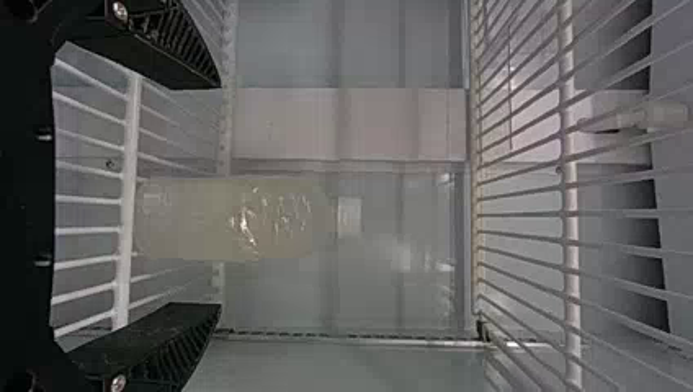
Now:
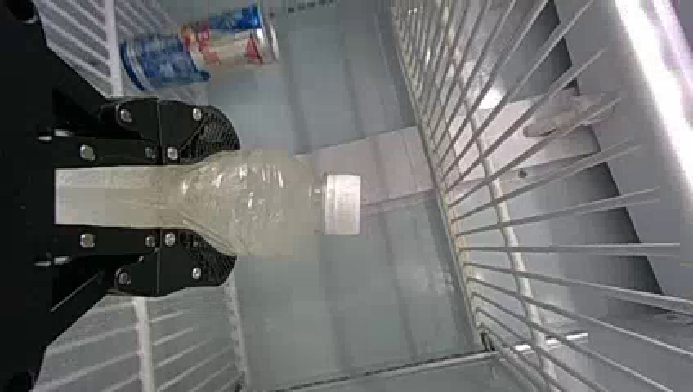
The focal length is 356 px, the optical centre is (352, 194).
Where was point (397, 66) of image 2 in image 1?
[459, 14]
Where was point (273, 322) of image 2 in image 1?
[260, 261]
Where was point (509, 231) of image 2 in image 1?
[573, 222]
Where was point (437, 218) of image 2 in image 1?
[458, 192]
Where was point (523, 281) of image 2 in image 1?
[574, 281]
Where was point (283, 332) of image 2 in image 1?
[268, 274]
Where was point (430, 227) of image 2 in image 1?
[449, 201]
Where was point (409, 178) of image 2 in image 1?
[443, 144]
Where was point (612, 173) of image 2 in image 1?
[653, 190]
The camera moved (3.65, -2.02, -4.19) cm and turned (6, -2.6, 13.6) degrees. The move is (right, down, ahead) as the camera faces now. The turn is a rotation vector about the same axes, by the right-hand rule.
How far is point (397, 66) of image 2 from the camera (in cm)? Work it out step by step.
In image 1: (459, 14)
Lens distortion: small
Without the rotation = (459, 14) rotated by (-6, 2.6, -13.6) degrees = (431, 36)
Parallax in x = 431 - 397 = 34 px
Pixels from centre = 431 - 352 = 79 px
Depth = (focal length · move right - pixels from centre · move ahead) / parallax = (356 · 3.65 - 79 · (-4.19)) / 34 = (1299.4 - (-331.01)) / 34 = 1630.41 / 34 = 48.0 cm
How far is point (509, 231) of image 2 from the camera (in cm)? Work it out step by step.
In image 1: (573, 222)
Lens distortion: small
Without the rotation = (573, 222) rotated by (-6, 2.6, -13.6) degrees = (602, 204)
Parallax in x = 602 - 509 = 93 px
Pixels from centre = 602 - 352 = 250 px
Depth = (focal length · move right - pixels from centre · move ahead) / parallax = (356 · 3.65 - 250 · (-4.19)) / 93 = (1299.4 - (-1047.5)) / 93 = 2346.9 / 93 = 25.2 cm
